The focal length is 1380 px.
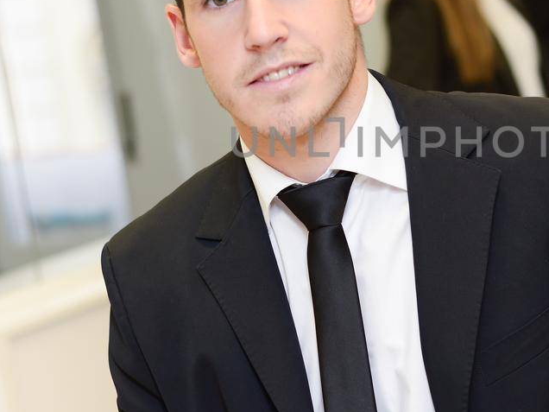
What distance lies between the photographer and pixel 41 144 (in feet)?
9.55

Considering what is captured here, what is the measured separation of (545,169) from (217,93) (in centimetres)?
33

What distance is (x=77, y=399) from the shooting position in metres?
2.49

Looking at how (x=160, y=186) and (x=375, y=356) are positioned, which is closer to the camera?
(x=375, y=356)

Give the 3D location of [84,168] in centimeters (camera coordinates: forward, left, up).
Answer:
(305, 41, 8)

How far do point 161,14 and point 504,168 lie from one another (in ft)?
6.60

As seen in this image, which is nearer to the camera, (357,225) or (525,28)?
(357,225)

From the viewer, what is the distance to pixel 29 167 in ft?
9.38

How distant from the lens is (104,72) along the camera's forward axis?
10.2ft

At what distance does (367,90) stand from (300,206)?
0.14 m

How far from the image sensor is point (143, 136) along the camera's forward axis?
3205 mm

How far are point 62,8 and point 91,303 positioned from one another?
0.78 meters

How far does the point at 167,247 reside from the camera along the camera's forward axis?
4.77ft

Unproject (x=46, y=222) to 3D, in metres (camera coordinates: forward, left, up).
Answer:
(2.89, 0.46, -0.03)

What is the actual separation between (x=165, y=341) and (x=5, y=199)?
1460 mm

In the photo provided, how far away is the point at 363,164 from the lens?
4.55ft

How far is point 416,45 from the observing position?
349 cm

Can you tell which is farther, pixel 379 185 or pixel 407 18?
pixel 407 18

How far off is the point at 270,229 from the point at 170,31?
1.91 metres

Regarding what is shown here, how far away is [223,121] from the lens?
331cm

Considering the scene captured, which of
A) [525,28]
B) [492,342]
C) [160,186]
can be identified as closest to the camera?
[492,342]

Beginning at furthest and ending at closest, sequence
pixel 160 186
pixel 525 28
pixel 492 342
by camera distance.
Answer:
pixel 525 28 → pixel 160 186 → pixel 492 342

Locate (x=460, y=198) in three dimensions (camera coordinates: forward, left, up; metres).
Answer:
(1.34, -0.18, 0.01)
